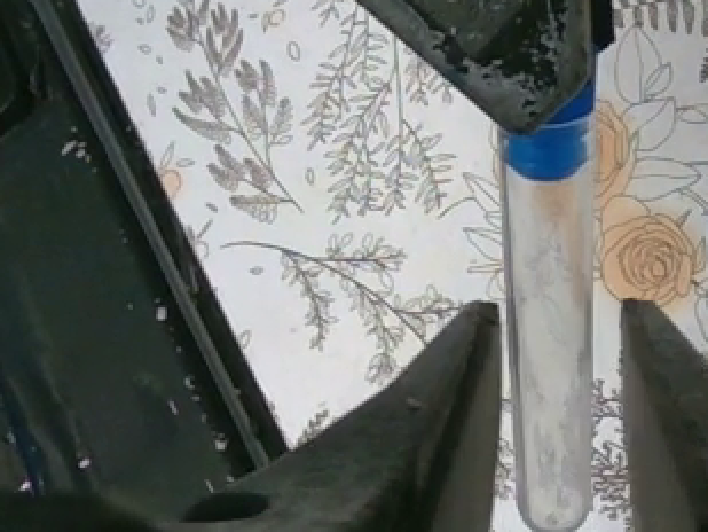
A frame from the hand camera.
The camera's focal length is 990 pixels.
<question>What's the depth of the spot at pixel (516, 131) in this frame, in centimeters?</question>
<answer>11.6 cm</answer>
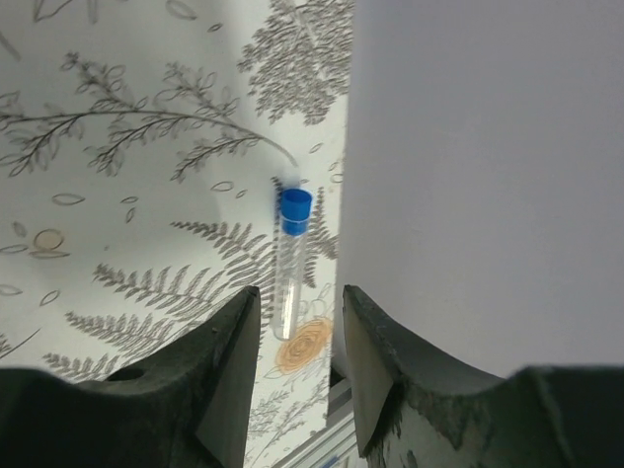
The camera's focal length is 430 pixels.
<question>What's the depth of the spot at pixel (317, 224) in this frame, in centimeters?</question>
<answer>20.3 cm</answer>
